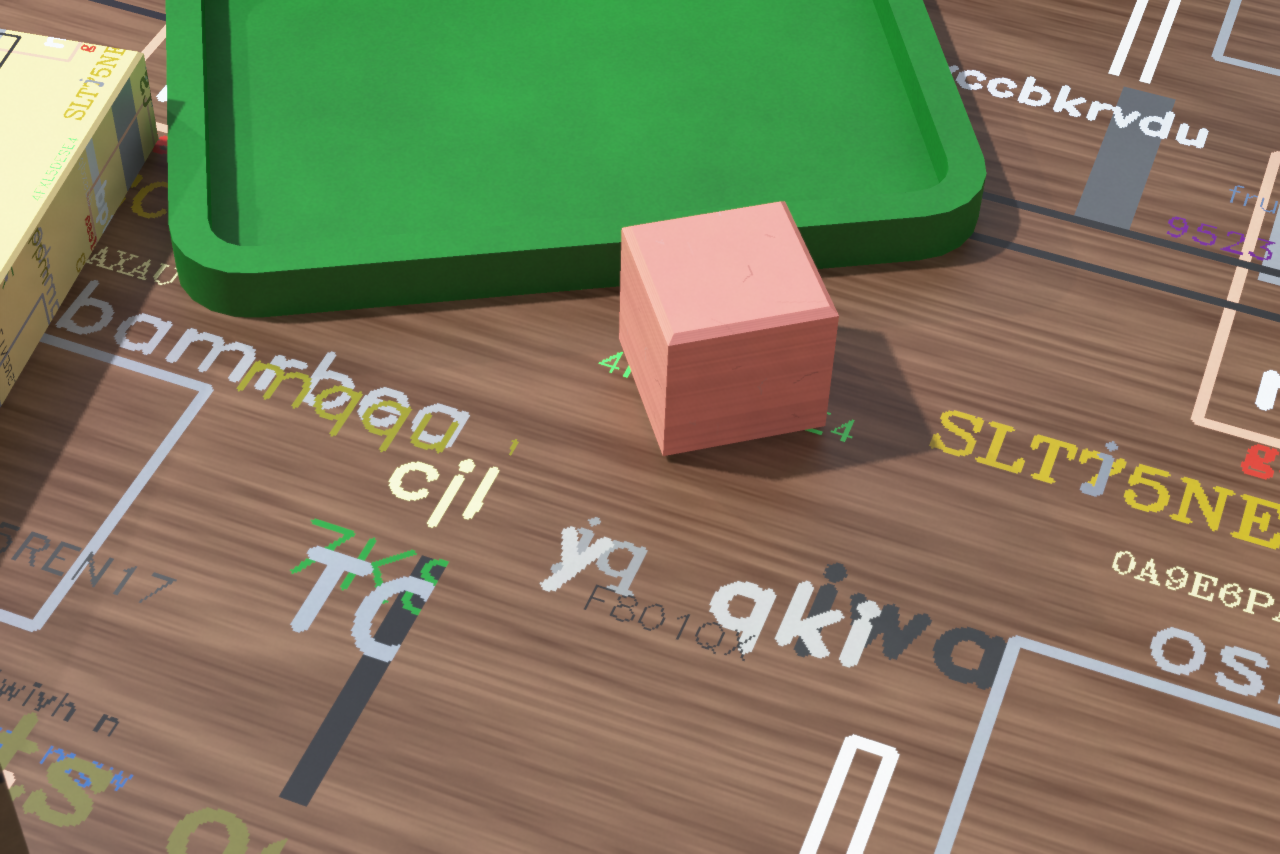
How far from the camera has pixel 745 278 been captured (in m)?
0.375

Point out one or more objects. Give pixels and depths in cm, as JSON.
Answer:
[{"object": "block", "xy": [726, 327], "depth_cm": 36.8}]

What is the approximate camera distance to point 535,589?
1.203 ft

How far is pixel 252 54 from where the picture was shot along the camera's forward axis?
45.5cm

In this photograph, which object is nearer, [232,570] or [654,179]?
[232,570]

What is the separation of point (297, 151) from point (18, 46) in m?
0.055

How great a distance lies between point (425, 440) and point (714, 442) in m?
0.050

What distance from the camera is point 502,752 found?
345 mm

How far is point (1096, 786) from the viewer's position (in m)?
0.343

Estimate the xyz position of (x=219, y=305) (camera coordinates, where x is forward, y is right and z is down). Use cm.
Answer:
(40.7, -7.6, -2.2)

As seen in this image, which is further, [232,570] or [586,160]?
[586,160]

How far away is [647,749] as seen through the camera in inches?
13.61

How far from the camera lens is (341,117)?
1.451 ft

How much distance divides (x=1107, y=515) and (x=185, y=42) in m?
0.202

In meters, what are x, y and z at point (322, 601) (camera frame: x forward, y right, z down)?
(0.364, -0.051, 0.028)

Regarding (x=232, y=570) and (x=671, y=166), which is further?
(x=671, y=166)

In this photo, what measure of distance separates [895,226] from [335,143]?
0.110 m

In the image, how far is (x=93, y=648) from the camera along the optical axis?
0.356 m
